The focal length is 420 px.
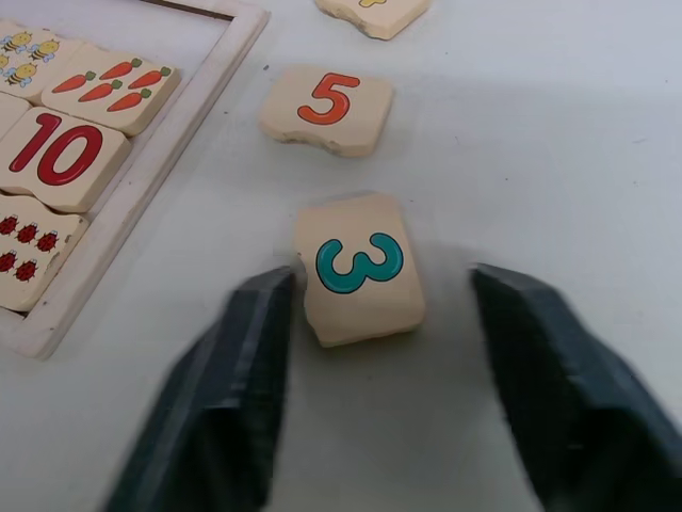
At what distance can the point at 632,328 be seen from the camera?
96 mm

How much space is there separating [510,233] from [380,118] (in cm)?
5.0

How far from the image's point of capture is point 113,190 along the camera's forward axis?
0.116 m

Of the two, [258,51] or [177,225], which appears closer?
[177,225]

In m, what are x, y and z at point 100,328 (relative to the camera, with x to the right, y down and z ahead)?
(-0.059, 0.019, 0.102)

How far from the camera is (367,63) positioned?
135mm

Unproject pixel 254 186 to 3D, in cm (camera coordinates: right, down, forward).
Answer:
(-2.4, -1.9, 11.7)

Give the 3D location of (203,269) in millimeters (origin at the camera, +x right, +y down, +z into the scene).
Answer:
(-35, 4, 108)

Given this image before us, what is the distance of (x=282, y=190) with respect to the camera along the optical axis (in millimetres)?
116

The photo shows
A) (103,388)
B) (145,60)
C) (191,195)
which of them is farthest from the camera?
(145,60)

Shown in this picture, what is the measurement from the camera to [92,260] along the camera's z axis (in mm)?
108

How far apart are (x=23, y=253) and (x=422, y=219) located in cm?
10.5

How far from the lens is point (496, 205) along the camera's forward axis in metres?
0.111

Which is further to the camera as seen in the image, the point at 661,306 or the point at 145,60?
the point at 145,60

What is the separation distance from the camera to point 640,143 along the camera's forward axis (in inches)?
4.63

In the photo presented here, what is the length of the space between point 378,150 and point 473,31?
60 mm

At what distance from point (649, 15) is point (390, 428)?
15.9cm

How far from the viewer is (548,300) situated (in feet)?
0.263

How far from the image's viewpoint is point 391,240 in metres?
0.104

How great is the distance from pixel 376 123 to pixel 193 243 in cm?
6.3

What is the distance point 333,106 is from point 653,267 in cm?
9.6

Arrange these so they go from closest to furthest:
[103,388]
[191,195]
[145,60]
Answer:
[103,388]
[191,195]
[145,60]

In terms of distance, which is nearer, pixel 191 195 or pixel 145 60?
pixel 191 195
